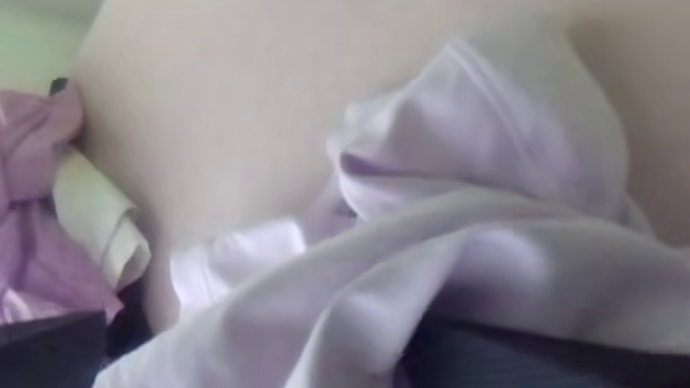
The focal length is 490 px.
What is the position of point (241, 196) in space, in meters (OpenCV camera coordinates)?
(-0.054, 0.001, 0.254)

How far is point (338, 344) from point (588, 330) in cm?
5.1

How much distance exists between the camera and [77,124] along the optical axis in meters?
0.346

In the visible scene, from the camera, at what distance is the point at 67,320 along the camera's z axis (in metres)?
0.080

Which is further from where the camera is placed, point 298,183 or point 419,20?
point 298,183

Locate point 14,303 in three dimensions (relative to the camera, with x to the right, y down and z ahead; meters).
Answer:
(-0.198, 0.068, 0.245)

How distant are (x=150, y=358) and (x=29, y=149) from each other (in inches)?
11.02

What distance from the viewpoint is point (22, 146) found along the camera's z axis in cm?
30.3

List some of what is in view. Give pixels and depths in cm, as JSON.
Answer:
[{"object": "shirt", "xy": [314, 375], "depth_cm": 8.5}]

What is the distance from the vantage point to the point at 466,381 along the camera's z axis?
0.082 m

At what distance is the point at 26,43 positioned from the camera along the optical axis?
121.5cm

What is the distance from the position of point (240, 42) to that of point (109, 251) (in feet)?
0.498

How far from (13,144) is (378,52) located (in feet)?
0.903

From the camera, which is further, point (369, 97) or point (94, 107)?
point (94, 107)

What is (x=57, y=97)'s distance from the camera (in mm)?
370

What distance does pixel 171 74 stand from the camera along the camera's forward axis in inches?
11.87

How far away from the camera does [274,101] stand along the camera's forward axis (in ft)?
0.810

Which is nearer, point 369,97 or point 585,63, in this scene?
point 585,63
